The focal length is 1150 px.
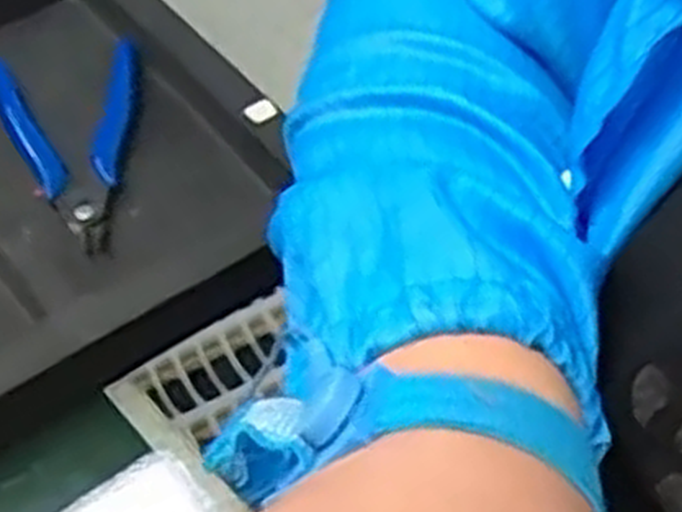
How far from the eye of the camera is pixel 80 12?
55.9 cm

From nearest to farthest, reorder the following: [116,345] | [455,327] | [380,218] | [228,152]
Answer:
1. [455,327]
2. [380,218]
3. [116,345]
4. [228,152]

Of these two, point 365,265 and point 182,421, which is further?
point 182,421

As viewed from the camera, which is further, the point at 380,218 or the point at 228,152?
the point at 228,152

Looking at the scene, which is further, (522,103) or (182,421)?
(182,421)

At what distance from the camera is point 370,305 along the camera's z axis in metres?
0.250

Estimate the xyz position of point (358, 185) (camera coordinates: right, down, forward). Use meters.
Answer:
(0.004, -0.017, 0.280)

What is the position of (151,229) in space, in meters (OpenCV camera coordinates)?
(-0.076, -0.010, 0.461)

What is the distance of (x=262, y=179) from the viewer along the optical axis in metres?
0.474

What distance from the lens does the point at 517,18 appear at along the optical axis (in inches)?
13.13

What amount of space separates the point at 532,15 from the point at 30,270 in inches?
8.32

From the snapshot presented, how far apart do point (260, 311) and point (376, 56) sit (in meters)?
0.161

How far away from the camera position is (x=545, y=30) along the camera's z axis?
0.332 metres

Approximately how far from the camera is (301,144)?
340 millimetres

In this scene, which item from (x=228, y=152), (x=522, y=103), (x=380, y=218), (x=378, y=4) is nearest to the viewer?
(x=380, y=218)

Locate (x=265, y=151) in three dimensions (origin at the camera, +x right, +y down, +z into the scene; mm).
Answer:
(-32, -44, 487)

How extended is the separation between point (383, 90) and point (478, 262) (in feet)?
0.282

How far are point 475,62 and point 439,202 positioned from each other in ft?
0.253

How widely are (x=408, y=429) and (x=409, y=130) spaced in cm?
10.8

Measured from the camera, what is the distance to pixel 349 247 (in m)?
0.263

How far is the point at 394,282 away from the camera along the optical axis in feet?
0.817

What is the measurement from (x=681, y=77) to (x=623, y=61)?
0.061 feet

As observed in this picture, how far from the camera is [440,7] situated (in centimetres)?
34.1
